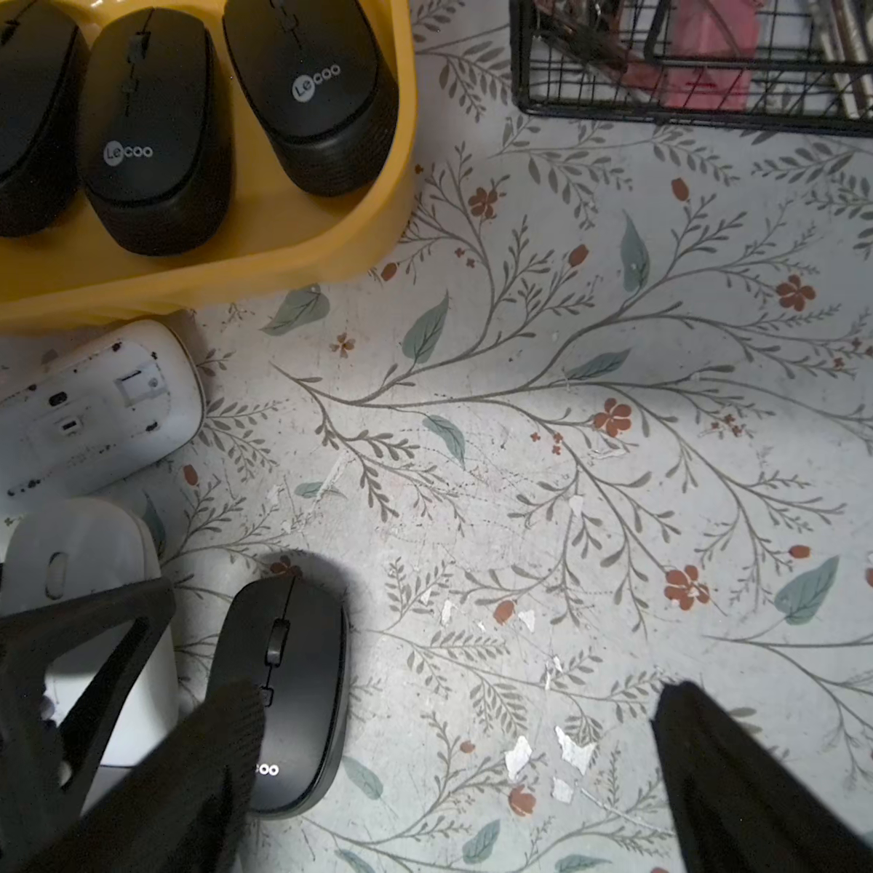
Prompt: quick check: the black mouse left or right of the tool tip
Response: left

Prompt: What is the projected distance from the fingertips to the black mouse along the approach direction (metres)?
Response: 0.074

